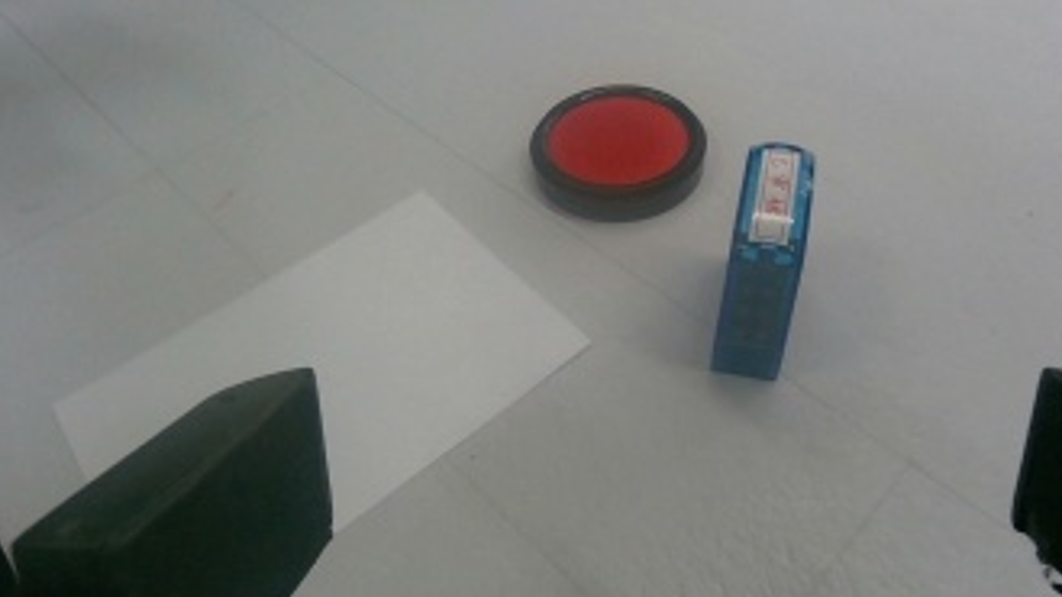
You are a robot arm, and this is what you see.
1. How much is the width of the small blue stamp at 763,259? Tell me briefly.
The small blue stamp at 763,259 is approximately 1.8 centimeters in width.
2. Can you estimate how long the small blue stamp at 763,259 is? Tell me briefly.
Taking its longest dimension, the small blue stamp at 763,259 measures about 7.1 centimeters.
